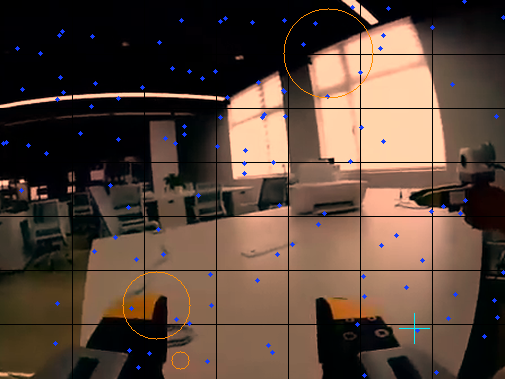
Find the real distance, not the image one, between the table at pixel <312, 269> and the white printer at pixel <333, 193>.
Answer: 0.77 m.
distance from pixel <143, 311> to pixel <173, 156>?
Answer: 5.75 m.
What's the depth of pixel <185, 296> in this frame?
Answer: 0.43 m.
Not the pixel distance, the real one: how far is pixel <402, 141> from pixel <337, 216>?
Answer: 1.83 m.
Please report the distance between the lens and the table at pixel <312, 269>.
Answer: 0.53 m.
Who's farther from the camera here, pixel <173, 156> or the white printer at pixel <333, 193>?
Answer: Pixel <173, 156>.
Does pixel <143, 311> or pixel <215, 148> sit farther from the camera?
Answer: Pixel <215, 148>.
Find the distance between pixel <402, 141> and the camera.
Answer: 2.23 m.
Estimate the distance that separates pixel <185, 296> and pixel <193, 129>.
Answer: 5.83 m.
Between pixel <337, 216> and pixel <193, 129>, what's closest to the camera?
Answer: Pixel <337, 216>.
